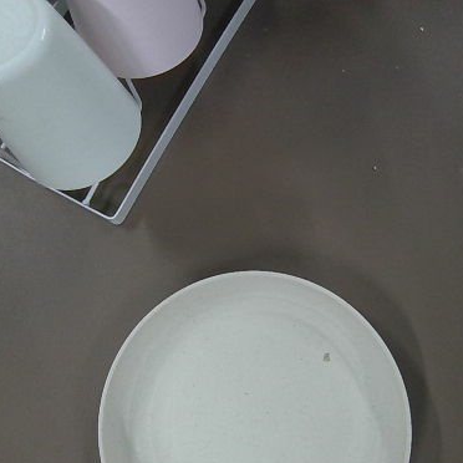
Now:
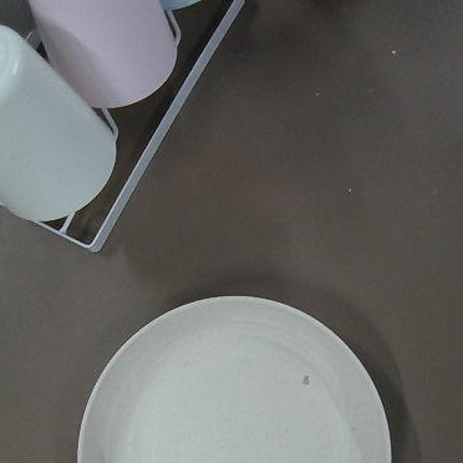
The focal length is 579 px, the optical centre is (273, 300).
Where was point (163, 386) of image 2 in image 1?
[183, 359]
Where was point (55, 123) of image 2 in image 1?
[82, 91]
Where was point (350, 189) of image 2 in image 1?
[375, 166]
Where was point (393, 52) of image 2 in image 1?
[422, 29]
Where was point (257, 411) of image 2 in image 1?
[276, 386]
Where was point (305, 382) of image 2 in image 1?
[326, 359]
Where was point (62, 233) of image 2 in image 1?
[85, 204]
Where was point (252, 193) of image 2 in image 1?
[275, 168]
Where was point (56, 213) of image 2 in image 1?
[81, 183]
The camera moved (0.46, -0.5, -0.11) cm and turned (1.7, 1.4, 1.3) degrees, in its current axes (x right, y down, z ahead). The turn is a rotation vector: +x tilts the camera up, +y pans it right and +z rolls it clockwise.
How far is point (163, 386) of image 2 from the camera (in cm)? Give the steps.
In image 1: (183, 359)
Lens distortion: small
With the camera's turn undone = (183, 359) rotated by (-1.7, -1.4, -1.3) degrees = (170, 379)
Parallax in x = 170 − 163 = 7 px, too small to triangulate
Estimated depth ≈ 39.7 cm
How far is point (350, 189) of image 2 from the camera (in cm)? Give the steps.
In image 1: (375, 166)
Lens distortion: small
With the camera's turn undone = (375, 166) rotated by (-1.7, -1.4, -1.3) degrees = (357, 182)
Parallax in x = 357 − 350 = 7 px, too small to triangulate
Estimated depth ≈ 41.4 cm
